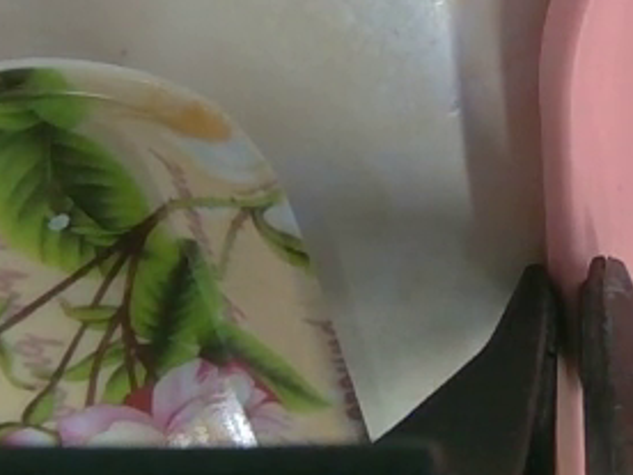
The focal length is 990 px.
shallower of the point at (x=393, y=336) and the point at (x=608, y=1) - the point at (x=608, y=1)
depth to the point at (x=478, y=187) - 13.7 centimeters
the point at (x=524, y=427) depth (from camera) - 8.6 centimeters
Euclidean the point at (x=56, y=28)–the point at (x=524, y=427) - 6.1 centimeters
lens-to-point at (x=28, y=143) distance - 10.9 centimeters
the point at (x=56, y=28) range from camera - 10.8 centimeters
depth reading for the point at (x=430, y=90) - 12.6 centimeters
